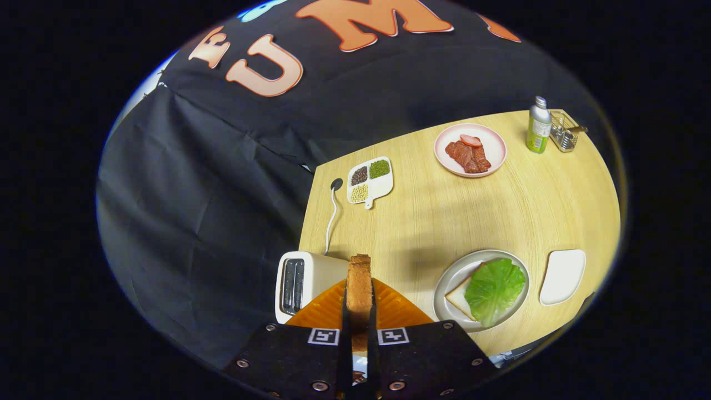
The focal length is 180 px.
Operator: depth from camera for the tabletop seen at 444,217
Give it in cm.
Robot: Looks like 39.0 cm.
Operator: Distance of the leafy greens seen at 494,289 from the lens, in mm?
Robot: Its depth is about 226 mm.
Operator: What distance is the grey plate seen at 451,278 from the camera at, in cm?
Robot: The camera is 30.7 cm from the grey plate seen at 451,278.
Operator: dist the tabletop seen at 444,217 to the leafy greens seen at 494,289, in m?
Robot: Around 0.222 m, point to point.
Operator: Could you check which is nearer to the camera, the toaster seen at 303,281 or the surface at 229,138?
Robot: That would be the toaster seen at 303,281.
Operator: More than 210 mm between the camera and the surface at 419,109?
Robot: yes
